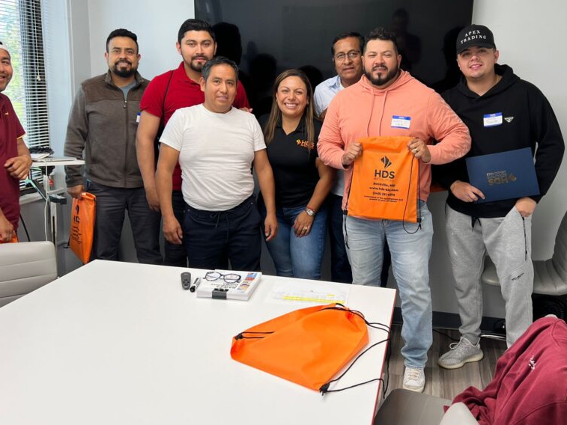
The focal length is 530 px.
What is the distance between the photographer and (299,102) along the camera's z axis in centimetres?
277

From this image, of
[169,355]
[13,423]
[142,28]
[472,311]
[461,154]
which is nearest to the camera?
[13,423]

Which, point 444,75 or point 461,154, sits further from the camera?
point 444,75

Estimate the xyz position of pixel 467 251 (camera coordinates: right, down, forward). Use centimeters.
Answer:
(102, 22, 292)

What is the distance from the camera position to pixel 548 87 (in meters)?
3.12

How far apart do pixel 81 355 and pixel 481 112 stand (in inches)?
85.0

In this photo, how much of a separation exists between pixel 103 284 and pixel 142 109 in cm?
133

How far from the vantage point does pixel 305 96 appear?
2798 millimetres

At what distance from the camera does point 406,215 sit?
251cm

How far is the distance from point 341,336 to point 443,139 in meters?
1.34

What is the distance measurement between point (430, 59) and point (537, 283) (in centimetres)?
146

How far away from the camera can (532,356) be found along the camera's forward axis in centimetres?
137

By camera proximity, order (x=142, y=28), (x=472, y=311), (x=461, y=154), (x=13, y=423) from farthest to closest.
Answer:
(x=142, y=28) > (x=472, y=311) > (x=461, y=154) > (x=13, y=423)

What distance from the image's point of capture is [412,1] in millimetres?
3100

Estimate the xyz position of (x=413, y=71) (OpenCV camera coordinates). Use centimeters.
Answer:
(79, -86, 317)

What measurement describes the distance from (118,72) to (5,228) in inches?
45.3

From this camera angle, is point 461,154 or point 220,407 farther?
point 461,154

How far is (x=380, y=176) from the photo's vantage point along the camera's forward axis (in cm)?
249

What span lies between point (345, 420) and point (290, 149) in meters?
1.76

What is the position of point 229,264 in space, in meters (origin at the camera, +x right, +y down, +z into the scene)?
(-0.34, 0.32, 3.35)

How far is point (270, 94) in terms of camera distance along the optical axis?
3.45 metres

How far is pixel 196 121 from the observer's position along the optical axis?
106 inches

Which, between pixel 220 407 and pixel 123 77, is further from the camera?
pixel 123 77
